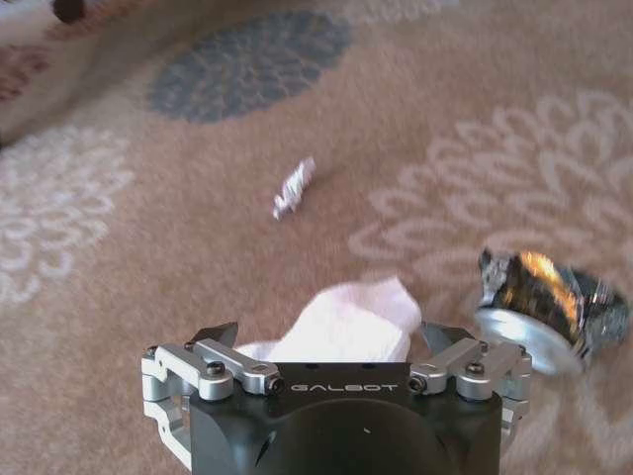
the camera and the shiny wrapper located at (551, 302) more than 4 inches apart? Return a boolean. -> true
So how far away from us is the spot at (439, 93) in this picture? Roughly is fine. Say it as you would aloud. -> nineteen inches
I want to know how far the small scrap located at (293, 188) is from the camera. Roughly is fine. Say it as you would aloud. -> sixteen inches
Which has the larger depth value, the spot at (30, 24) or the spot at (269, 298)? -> the spot at (30, 24)
